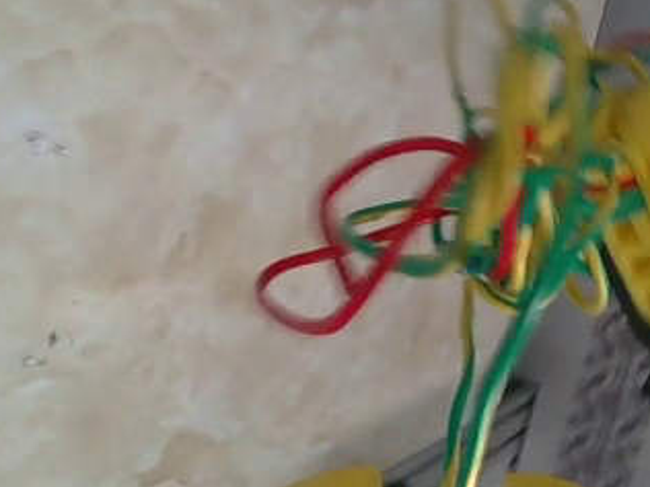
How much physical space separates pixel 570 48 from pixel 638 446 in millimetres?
569

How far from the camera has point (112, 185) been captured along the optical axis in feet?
0.965

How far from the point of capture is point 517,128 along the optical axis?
16.0 cm

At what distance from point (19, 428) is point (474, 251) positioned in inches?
7.95

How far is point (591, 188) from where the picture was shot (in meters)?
0.180

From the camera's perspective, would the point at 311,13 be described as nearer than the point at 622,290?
No

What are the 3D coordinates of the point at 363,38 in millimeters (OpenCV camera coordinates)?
(18, -95, 373)

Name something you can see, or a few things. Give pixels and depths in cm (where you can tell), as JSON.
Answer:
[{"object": "cables", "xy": [513, 198]}, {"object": "desk", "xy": [101, 126], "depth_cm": 28.3}]

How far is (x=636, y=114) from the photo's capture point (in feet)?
0.589

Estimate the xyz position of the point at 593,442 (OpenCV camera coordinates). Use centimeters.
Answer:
(23.7, 17.6, 69.4)

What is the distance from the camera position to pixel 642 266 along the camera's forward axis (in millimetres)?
199

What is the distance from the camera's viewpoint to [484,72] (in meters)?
0.470

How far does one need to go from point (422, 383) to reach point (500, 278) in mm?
384

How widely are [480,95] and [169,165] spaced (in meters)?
0.229

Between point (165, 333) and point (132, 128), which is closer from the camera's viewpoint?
point (132, 128)

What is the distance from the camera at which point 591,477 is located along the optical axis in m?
0.698

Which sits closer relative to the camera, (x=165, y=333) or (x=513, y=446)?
(x=165, y=333)

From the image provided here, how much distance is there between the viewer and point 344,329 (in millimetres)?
443
